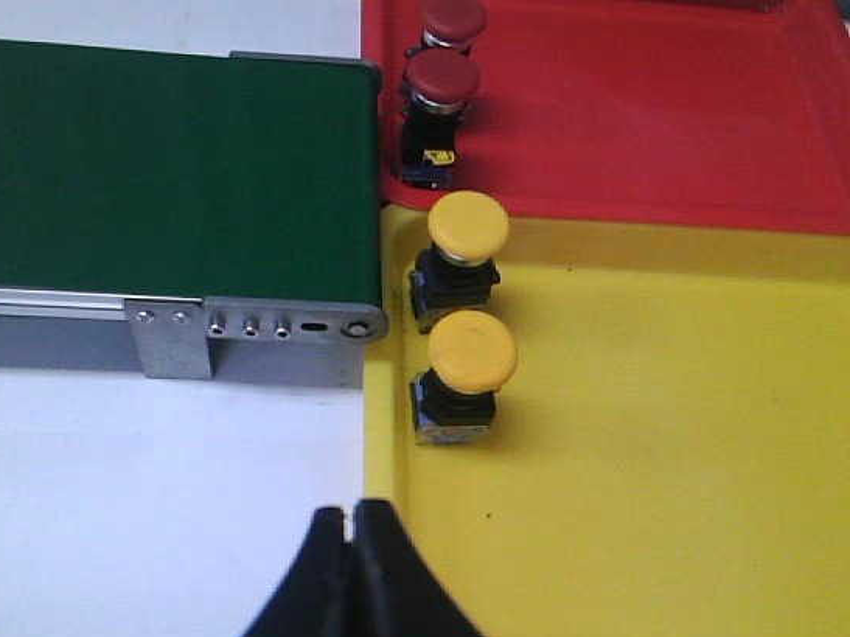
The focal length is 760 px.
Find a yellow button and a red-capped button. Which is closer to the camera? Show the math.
Yellow button: pixel (471, 348), depth ≈ 31.6 cm
Red-capped button: pixel (443, 76), depth ≈ 39.1 cm
Comparison: 31.6 < 39.1
Closer to the camera: yellow button
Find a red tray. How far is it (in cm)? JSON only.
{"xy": [700, 112], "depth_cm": 50.3}
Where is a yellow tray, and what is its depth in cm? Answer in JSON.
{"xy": [640, 535], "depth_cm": 35.8}
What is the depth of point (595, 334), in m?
0.413
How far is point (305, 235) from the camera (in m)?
0.348
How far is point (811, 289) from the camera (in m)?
0.438
